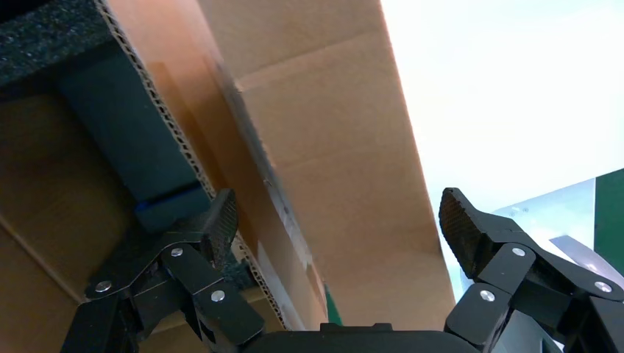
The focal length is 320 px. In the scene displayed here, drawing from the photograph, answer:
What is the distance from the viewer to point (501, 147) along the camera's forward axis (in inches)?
14.54

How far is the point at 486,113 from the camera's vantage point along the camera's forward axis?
0.35 meters

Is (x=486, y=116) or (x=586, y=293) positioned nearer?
(x=586, y=293)

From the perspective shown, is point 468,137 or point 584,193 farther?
point 584,193

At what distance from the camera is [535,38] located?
317 millimetres

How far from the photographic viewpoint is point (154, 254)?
10.8 cm

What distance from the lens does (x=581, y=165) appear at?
1.259 ft

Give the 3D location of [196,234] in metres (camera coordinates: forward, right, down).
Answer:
(0.118, -0.043, 0.020)

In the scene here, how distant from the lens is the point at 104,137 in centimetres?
37.9

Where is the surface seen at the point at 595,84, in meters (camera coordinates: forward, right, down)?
(0.337, 0.300, -0.101)

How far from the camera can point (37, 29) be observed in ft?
0.82

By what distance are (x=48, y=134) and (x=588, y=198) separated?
1062mm

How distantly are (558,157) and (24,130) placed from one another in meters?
0.60

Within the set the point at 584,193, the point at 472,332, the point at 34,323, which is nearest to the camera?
the point at 472,332

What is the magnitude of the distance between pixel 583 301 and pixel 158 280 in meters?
0.12

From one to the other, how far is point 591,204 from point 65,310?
1059 mm

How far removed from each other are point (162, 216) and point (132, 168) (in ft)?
0.23

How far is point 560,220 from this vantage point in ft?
2.64

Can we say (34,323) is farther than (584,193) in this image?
No

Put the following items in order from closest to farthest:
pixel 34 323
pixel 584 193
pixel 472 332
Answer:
pixel 472 332, pixel 34 323, pixel 584 193

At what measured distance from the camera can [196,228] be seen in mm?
123

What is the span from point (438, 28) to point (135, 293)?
0.33 m

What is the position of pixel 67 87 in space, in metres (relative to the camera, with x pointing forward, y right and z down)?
(0.346, -0.268, -0.102)
